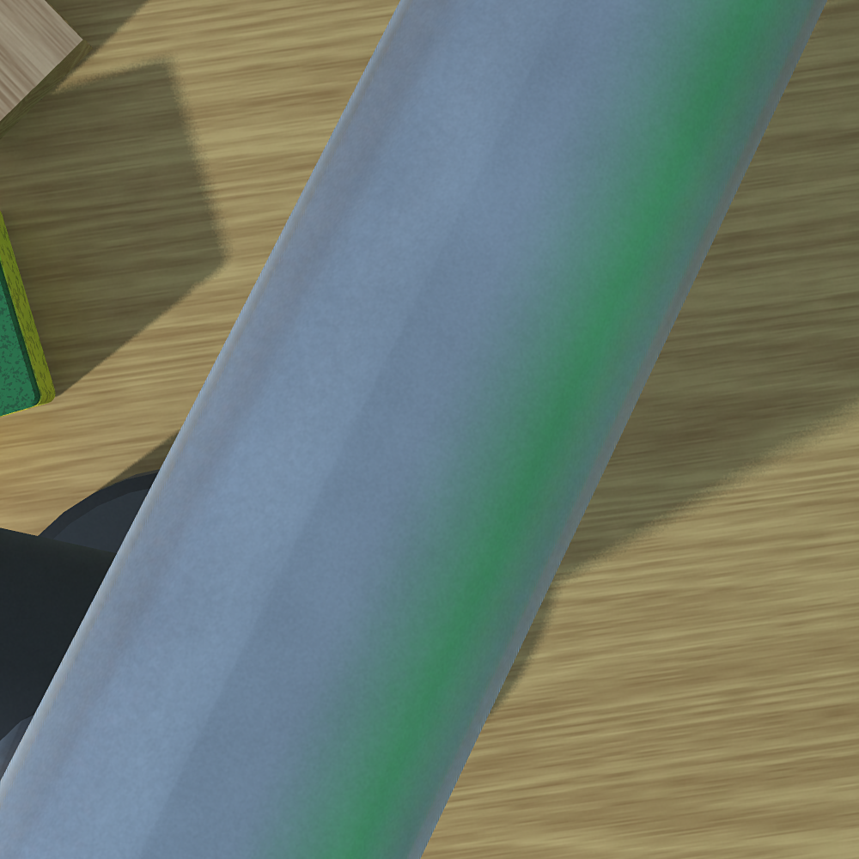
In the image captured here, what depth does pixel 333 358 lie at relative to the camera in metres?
0.450

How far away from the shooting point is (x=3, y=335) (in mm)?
784

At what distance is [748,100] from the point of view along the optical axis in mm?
478

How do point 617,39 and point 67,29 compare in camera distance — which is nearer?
point 617,39

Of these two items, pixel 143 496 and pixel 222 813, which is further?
pixel 143 496

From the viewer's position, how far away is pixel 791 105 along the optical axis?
820mm

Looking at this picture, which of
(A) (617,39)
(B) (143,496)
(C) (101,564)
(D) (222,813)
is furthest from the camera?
(B) (143,496)

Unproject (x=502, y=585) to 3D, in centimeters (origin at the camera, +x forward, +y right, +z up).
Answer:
(45.5, 1.3, -2.7)

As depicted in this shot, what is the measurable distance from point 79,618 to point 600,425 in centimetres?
19.6

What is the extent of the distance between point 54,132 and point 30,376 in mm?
85

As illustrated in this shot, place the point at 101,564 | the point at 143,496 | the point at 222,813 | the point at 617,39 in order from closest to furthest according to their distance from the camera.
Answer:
the point at 222,813
the point at 617,39
the point at 101,564
the point at 143,496

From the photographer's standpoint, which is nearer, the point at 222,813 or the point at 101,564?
the point at 222,813

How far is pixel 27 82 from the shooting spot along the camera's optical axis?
795mm

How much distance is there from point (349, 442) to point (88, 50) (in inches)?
15.82

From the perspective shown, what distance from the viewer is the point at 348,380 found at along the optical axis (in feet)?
1.468

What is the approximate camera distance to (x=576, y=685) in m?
0.827

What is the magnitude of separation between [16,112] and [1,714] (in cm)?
25.9

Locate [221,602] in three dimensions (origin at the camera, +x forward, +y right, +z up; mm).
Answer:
(440, -35, -29)

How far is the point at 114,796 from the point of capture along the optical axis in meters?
0.433

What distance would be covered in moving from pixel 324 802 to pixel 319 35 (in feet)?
1.395

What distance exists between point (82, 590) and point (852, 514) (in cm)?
29.4

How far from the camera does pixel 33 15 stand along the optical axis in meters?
0.794

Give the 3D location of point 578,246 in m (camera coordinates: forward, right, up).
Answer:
(0.456, 0.026, 0.032)
